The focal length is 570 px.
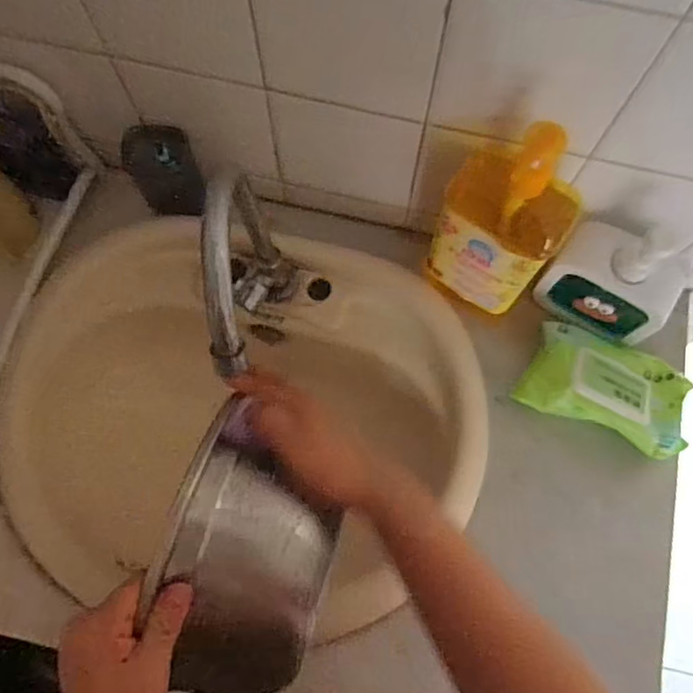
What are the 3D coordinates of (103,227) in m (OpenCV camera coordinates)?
(-0.280, -0.138, 0.665)

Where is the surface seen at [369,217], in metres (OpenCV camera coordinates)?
(0.027, -0.151, 0.664)

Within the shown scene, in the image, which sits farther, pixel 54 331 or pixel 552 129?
pixel 54 331

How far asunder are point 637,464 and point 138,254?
0.602 meters

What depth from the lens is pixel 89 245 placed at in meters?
0.658

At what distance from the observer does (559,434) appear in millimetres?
642

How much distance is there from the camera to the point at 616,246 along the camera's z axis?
53.9 centimetres

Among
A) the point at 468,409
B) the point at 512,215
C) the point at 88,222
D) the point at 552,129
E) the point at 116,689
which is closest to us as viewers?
the point at 116,689

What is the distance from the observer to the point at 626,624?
0.579 m

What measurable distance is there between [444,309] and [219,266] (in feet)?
1.103

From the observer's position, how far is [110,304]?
0.650m

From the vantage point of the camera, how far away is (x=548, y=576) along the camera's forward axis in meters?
0.635

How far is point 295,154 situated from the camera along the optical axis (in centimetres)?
63.8

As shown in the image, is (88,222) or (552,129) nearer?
(552,129)

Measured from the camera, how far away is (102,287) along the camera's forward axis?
2.137 feet

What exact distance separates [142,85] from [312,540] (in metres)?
0.514

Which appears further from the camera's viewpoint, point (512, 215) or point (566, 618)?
point (566, 618)

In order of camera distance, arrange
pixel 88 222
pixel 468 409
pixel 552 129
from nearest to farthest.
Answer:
1. pixel 552 129
2. pixel 468 409
3. pixel 88 222

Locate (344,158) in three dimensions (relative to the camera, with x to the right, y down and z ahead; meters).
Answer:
(-0.002, -0.210, 0.634)

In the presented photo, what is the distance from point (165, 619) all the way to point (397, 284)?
0.410 m

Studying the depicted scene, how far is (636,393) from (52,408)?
0.617m

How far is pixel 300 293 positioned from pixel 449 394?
0.199m

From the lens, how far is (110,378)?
641mm
